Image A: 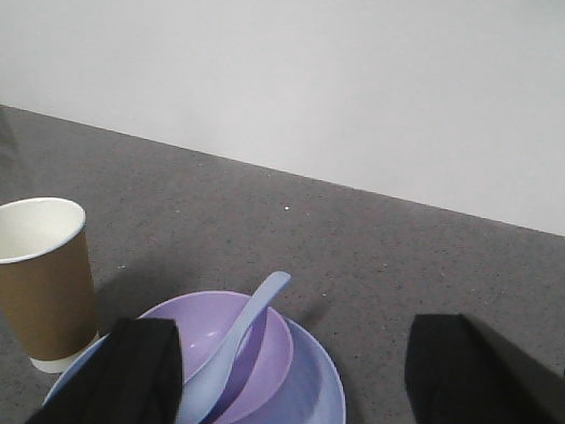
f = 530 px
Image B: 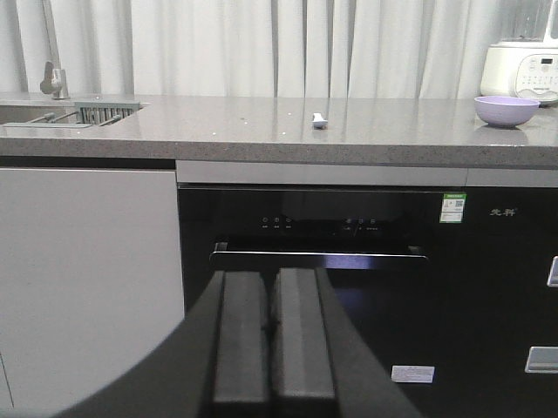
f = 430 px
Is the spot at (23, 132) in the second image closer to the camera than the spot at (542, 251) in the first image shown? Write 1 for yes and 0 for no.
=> 0
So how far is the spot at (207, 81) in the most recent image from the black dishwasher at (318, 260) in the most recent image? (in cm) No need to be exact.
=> roughly 83 cm
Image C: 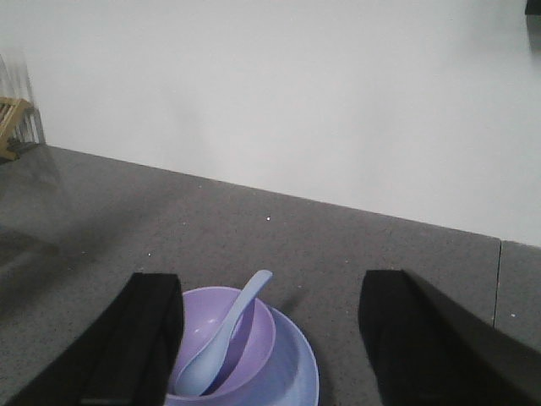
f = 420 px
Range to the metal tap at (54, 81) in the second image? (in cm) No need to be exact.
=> roughly 129 cm
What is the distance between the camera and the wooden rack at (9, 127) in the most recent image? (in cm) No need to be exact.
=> roughly 95 cm
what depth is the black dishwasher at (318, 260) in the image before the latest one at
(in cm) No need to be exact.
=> roughly 90 cm
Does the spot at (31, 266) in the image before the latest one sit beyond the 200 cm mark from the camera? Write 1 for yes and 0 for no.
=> 0
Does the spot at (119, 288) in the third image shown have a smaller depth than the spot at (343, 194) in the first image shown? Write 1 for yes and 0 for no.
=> 1
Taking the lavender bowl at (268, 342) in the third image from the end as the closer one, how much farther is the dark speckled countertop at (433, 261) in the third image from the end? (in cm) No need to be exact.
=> roughly 14 cm
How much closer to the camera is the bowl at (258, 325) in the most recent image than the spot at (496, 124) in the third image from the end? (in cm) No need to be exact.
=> 15 cm
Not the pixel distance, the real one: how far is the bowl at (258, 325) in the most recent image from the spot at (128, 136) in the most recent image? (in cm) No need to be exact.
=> roughly 59 cm
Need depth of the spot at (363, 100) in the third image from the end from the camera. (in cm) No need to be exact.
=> roughly 65 cm
